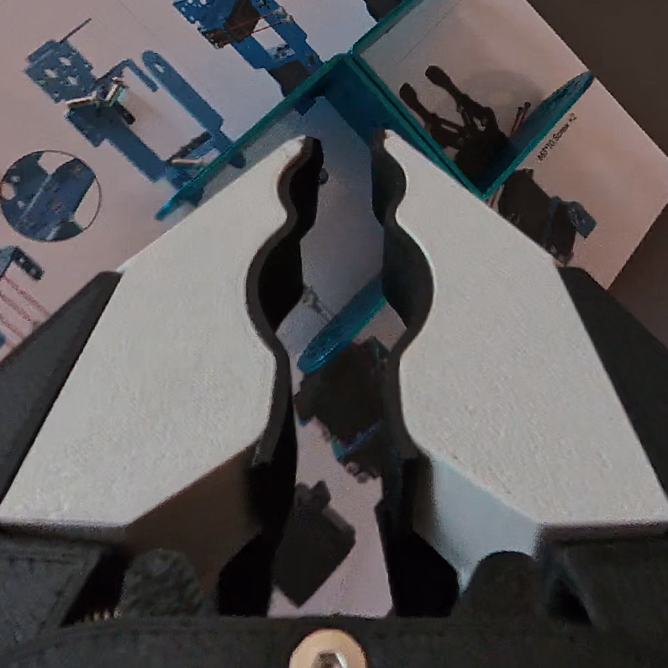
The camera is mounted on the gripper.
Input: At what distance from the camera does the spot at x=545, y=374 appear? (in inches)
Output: about 3.2 in
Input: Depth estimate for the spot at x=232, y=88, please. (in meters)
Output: about 0.184 m
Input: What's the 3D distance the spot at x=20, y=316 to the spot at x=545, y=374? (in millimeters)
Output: about 136 mm
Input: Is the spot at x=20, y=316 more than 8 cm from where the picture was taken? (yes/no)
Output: yes
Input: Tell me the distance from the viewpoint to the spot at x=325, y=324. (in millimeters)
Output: about 195 mm
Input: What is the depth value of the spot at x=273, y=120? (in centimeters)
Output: about 17.5 cm
